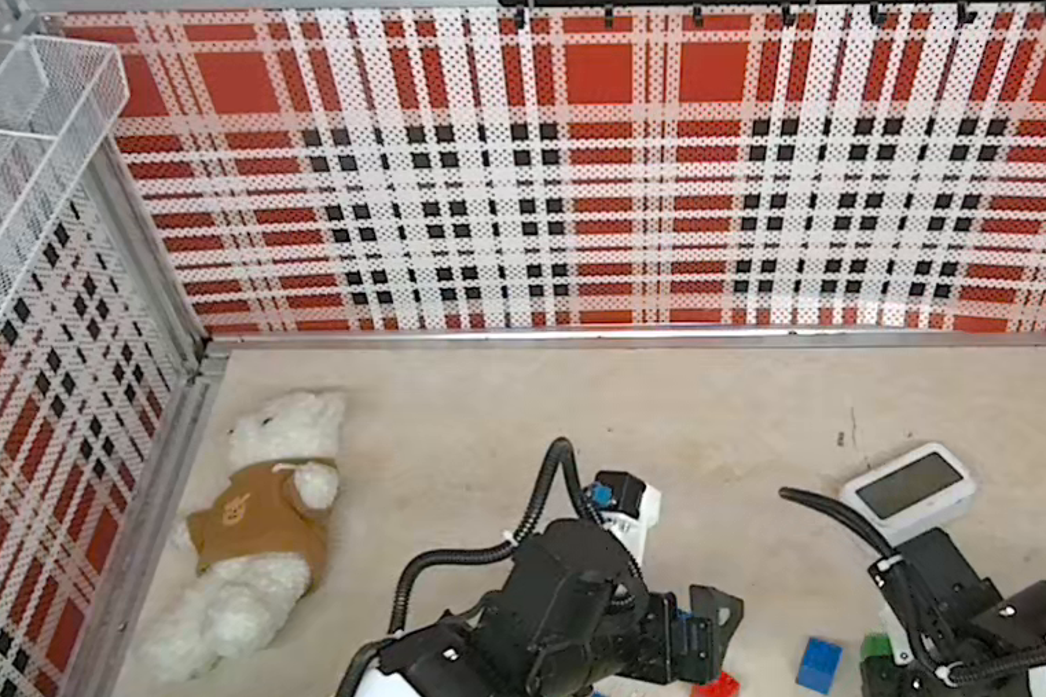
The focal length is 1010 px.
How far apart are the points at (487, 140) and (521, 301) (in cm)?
24.0
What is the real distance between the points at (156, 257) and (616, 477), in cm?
72.6
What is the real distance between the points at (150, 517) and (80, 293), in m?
0.249
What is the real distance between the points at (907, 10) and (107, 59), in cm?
73.5
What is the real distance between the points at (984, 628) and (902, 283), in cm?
70.2
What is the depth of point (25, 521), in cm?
94.6
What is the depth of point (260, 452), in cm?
102.4
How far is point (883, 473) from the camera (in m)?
1.050
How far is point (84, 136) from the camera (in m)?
0.858
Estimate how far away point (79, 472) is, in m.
1.046
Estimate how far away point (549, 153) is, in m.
1.091
